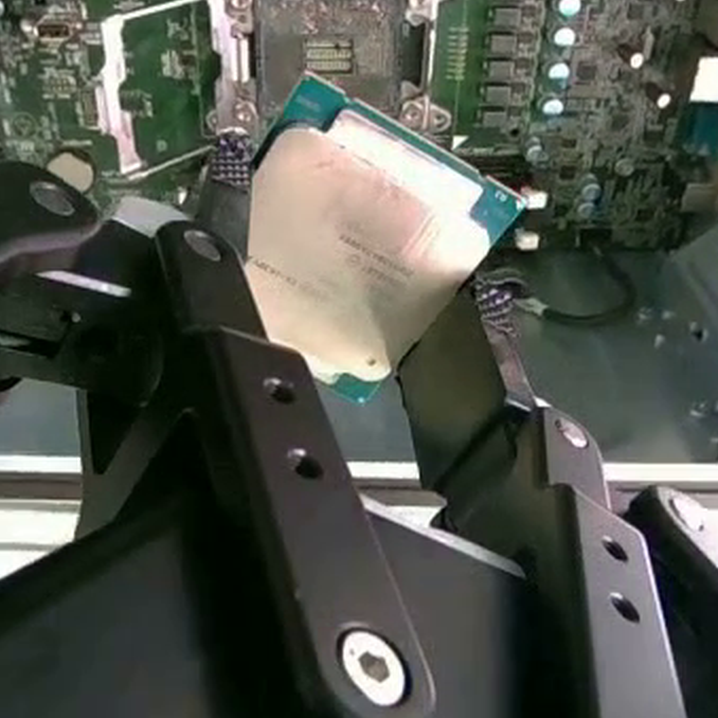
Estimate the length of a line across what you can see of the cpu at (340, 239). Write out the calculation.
True span ≈ 4.1 cm
Endpoints: (250, 184), (445, 303)
Span in pixels = √((445 - 250)² + (303 - 184)²) = 228 px
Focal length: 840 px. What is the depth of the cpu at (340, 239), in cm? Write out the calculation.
Distance from the camera = focal length × true span / span in pixels = 840 × 4.1 / 228 = 15.1 cm
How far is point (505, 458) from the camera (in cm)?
12.1
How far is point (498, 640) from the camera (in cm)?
8.1
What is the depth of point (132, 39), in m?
0.341
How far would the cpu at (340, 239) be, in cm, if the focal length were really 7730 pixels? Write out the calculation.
Distance from the camera = focal length × true span / span in pixels = 7730 × 4.1 / 228 = 139.0 cm
